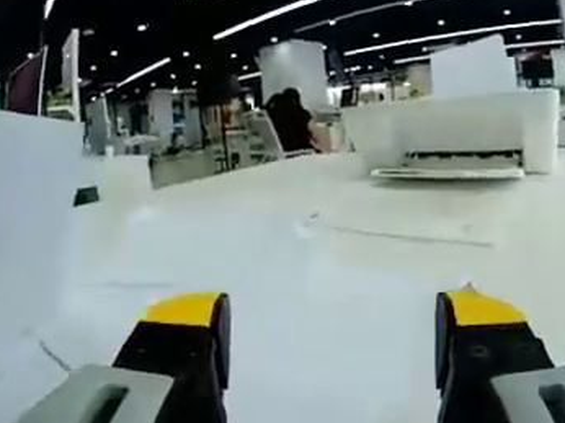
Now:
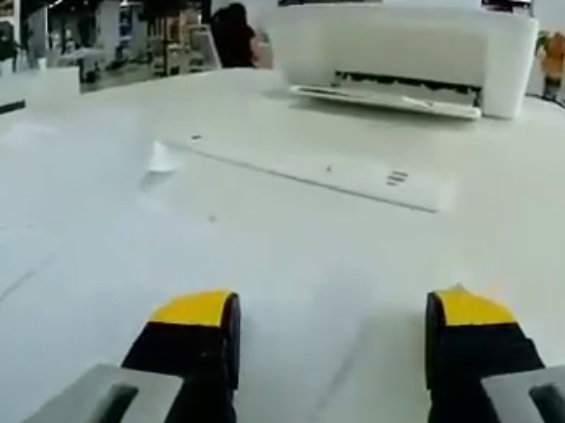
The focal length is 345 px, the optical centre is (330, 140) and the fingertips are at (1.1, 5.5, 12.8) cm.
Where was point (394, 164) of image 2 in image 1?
[462, 221]
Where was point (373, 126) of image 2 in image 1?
[441, 195]
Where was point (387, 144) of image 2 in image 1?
[454, 208]
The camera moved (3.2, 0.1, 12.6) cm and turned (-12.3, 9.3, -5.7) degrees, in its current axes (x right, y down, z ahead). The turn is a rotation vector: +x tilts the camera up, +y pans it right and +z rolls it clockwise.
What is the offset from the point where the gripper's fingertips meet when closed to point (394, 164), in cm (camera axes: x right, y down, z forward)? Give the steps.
Same point in image 1: (462, 221)
Lens distortion: too large to triangulate
Depth by eye ≈ 27.0 cm
Right of the camera = (x − centre x) × depth / focal length = (394 − 330) × 27.0 / 345 = 5.0 cm
Down from the camera = (y − centre y) × depth / focal length = (164 − 140) × 27.0 / 345 = 1.9 cm
Offset = (right, down, depth) − fingertips = (5.0, 1.9, 27.0) − (1.1, 5.5, 12.8) = (3.9, -3.6, 14.2) cm
Would closing now pinch that exact spot? no
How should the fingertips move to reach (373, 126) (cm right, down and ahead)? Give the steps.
Same point in image 1: (441, 195)
Lens distortion: small
With the camera's turn undone = (441, 195) rotated by (12.3, -9.3, 5.7) degrees = (379, 127)
Shift in x = 379 − 373 = 6 px, too small to triangulate
Depth by eye ≈ 38.0 cm
Right of the camera = (x − centre x) × depth / focal length = (373 − 330) × 38.0 / 345 = 4.7 cm
Down from the camera = (y − centre y) × depth / focal length = (126 − 140) × 38.0 / 345 = -1.5 cm
Offset = (right, down, depth) − fingertips = (4.7, -1.5, 38.0) − (1.1, 5.5, 12.8) = (3.6, -7.0, 25.2) cm
Would closing now pinch that exact spot? no
